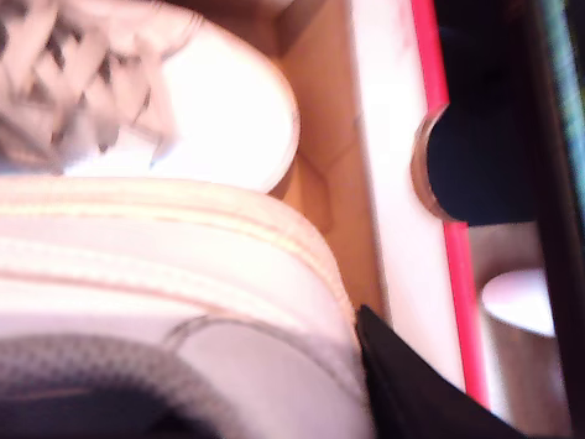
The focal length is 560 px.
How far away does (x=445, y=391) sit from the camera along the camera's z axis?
0.298ft

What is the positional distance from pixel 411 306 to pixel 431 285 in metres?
0.013

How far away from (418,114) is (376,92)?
25 millimetres

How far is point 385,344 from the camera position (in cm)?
10.8

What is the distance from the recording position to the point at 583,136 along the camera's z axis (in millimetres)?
212

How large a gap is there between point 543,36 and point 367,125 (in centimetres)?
8.0

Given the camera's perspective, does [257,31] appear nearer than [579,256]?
No

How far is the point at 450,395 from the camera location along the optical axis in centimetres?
8.9

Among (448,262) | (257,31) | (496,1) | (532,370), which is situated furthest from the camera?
(532,370)

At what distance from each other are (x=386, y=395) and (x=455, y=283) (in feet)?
0.334

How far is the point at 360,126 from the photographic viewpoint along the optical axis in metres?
0.231

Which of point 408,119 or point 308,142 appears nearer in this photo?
point 408,119

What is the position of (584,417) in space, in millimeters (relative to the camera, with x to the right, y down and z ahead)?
(113, 77, 217)

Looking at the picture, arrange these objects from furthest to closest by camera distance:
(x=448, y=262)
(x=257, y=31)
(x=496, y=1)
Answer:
1. (x=257, y=31)
2. (x=496, y=1)
3. (x=448, y=262)

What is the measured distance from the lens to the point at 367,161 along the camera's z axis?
0.226m

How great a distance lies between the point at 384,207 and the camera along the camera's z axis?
218 mm

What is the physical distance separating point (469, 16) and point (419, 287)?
11.5 centimetres

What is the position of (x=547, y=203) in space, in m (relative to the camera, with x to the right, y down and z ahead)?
(0.103, -0.007, 0.225)

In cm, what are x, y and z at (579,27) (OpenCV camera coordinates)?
(11.0, -7.4, 21.0)

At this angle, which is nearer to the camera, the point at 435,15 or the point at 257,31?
the point at 435,15

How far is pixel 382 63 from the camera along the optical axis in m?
0.217

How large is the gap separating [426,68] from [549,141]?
64 millimetres

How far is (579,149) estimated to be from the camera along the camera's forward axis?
21.3cm
